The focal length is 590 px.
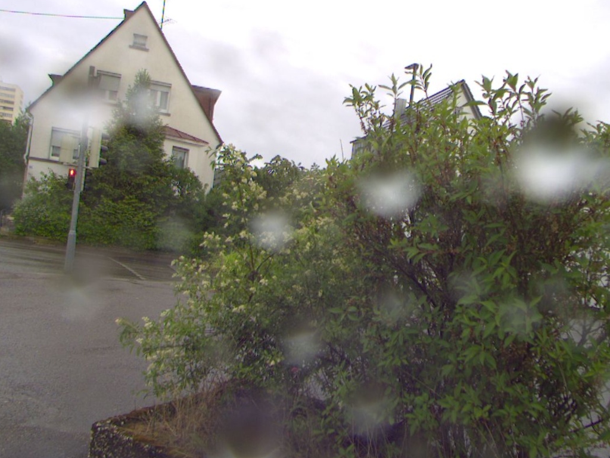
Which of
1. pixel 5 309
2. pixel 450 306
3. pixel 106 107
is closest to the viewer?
pixel 450 306

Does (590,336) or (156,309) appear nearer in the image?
(590,336)

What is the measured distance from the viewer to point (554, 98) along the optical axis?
7.32ft

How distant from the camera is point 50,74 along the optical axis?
30.3m

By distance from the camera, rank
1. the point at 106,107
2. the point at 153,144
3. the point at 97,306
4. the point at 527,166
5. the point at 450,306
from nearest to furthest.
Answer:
the point at 527,166, the point at 450,306, the point at 97,306, the point at 153,144, the point at 106,107

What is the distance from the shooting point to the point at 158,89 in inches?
1106

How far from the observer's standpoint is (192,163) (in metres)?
28.3

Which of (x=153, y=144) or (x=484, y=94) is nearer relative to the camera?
(x=484, y=94)

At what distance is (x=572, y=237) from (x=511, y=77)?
1.95 feet

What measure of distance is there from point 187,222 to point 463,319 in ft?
79.5

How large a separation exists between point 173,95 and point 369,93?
27.0 m

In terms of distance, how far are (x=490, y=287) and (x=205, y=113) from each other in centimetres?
2756

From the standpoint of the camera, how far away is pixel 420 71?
2479 millimetres

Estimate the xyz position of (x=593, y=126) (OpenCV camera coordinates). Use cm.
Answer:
(114, -39, 229)

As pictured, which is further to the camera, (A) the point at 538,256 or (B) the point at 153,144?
(B) the point at 153,144

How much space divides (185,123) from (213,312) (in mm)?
20755

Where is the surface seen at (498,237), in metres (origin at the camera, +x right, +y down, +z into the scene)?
(0.72, 0.03, 2.16)

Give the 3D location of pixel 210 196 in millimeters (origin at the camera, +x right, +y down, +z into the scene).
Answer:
(-4332, -1420, 27239)

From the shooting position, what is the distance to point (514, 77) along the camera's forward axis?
2.18 metres

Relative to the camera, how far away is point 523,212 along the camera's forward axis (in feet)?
6.51

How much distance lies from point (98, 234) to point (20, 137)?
10.2 meters

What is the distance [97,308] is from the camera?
8.21 m

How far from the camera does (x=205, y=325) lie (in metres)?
7.82
